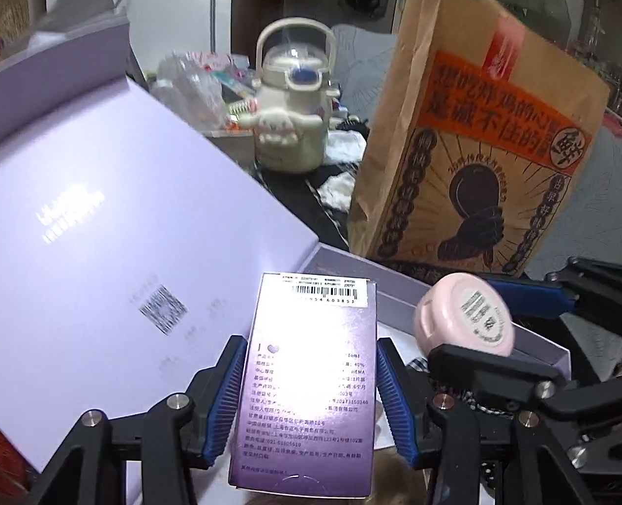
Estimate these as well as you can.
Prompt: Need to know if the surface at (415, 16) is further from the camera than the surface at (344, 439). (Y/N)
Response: Y.

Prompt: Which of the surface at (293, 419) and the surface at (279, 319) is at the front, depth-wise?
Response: The surface at (293, 419).

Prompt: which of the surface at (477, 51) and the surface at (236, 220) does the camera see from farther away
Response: The surface at (236, 220).

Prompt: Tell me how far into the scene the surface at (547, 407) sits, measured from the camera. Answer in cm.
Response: 6.1 centimeters.

